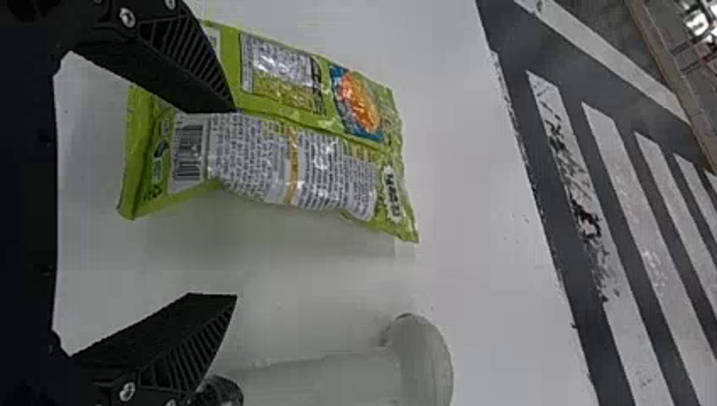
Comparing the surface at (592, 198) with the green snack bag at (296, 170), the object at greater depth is the surface at (592, 198).
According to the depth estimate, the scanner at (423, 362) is 227 millimeters from the camera.
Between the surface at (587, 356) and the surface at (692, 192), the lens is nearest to the surface at (587, 356).
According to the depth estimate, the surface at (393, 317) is 311 millimeters from the camera.
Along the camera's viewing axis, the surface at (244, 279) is 257 millimeters out.
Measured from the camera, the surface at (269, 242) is 277 millimeters away.
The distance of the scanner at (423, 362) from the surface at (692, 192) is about 4908 millimeters.
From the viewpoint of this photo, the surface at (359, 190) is 284 millimeters away.
